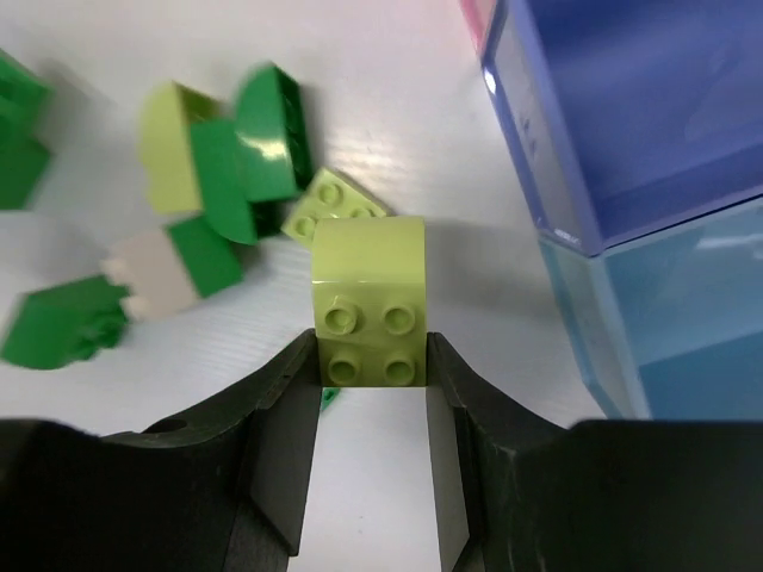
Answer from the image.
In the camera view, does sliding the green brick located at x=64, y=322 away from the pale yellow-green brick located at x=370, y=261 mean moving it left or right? left
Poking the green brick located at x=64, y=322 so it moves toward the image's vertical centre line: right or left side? left
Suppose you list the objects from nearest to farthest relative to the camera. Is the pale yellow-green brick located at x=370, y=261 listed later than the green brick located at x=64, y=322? no
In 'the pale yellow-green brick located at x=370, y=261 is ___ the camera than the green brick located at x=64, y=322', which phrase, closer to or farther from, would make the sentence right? closer to
